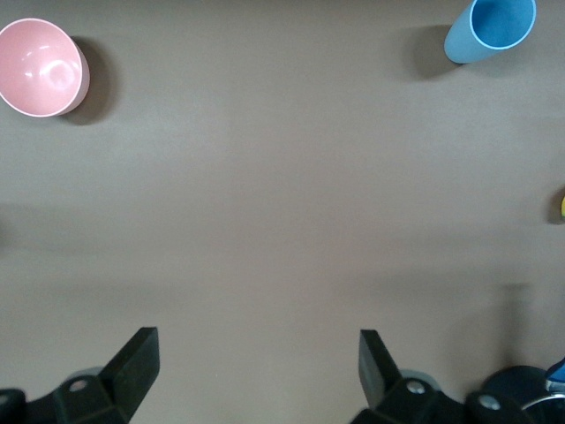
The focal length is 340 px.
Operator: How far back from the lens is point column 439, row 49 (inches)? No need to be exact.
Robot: Around 20 in.
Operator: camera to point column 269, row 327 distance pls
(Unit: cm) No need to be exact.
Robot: Around 59 cm.
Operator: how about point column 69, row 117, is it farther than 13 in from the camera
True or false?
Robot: True.
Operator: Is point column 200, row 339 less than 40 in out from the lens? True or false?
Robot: True.
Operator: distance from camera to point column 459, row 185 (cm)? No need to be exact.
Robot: Around 55 cm.
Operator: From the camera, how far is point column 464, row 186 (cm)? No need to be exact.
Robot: Around 55 cm.
